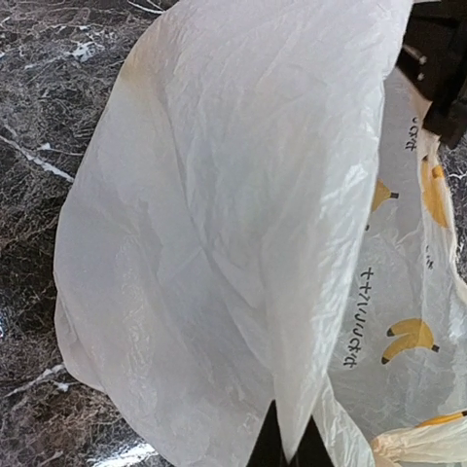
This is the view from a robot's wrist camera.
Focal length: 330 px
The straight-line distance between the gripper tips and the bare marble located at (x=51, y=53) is 0.348 meters.
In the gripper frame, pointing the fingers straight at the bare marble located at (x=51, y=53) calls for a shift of 0.224 meters to the left and 0.150 meters up.
